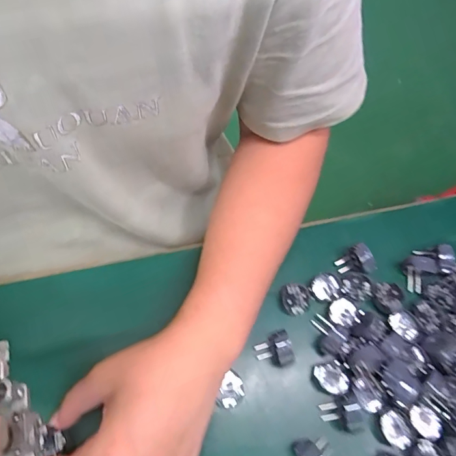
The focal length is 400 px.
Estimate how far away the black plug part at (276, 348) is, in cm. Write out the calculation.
Edges: (255, 357), (291, 342)
Real size ~ 3.3 cm
Apparent size = sqrt((291 - 255)**2 + (357 - 342)**2) = 39 px
Depth = focal length * real size / apparent size = 400 * 3.3 / 39 = 33.8 cm
